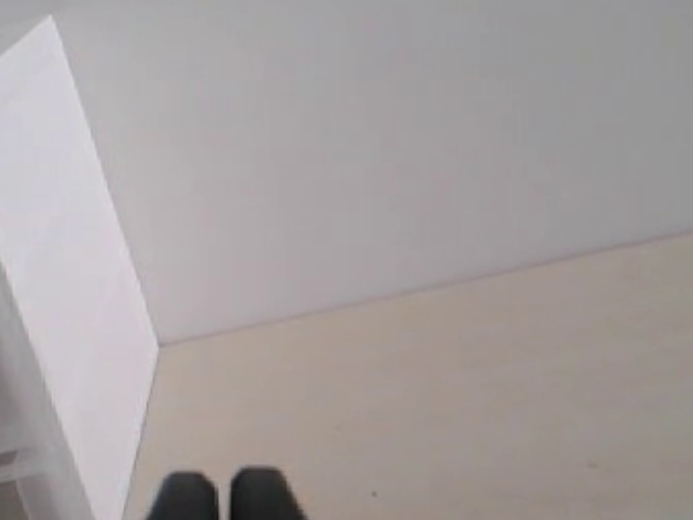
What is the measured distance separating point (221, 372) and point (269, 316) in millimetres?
60

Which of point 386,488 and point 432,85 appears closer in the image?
point 386,488

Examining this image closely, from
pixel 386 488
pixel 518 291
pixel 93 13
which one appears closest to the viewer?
pixel 386 488

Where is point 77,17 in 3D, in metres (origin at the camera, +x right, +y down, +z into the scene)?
(-0.160, -0.144, 0.593)

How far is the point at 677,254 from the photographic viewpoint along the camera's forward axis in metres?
0.673

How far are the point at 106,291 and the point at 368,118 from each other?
193mm

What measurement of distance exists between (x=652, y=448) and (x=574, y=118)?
0.230m

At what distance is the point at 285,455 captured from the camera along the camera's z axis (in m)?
0.550

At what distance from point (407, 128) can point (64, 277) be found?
0.242m

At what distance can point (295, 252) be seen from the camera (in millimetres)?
672

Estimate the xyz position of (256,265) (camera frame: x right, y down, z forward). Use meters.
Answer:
(-0.059, 0.003, 0.674)

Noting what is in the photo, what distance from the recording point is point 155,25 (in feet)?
1.965

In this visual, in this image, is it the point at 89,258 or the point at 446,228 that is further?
the point at 446,228

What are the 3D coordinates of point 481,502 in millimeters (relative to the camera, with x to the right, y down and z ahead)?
(62, 113, 484)

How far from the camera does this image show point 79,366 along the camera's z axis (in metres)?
0.501

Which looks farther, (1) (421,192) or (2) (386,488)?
(1) (421,192)

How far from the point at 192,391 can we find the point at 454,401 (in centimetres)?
17.0

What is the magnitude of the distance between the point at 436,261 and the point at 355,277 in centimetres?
5.4

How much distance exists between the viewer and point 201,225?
0.658 meters

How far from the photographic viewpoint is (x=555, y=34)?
24.49 inches

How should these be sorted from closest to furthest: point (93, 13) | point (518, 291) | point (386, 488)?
point (386, 488), point (93, 13), point (518, 291)

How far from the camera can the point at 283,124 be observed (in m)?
0.632

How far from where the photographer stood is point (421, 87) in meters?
0.629
